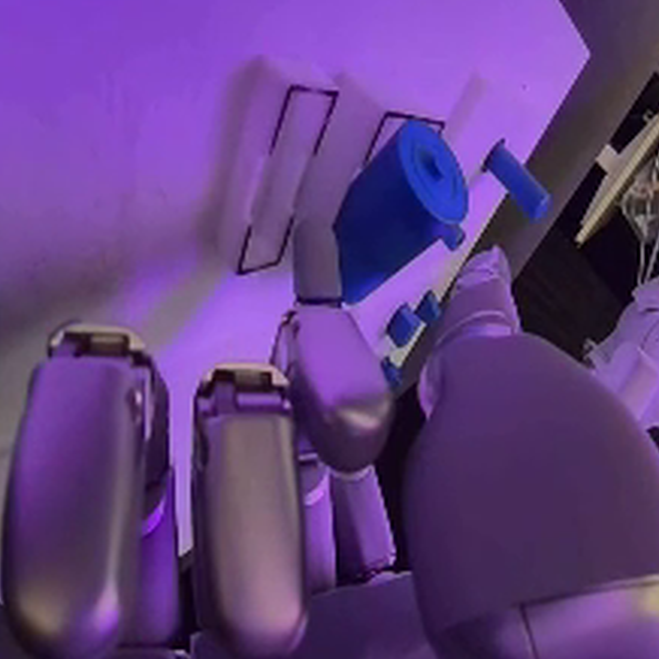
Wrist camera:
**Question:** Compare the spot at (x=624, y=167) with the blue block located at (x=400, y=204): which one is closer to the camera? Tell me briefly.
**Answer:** The blue block located at (x=400, y=204) is in front.

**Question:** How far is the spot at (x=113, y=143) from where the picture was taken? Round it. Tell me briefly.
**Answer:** 9 cm or so.

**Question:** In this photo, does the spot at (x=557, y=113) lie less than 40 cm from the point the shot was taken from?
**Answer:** yes

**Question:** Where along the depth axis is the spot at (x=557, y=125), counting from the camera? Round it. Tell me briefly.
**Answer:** Estimated at 30 cm.

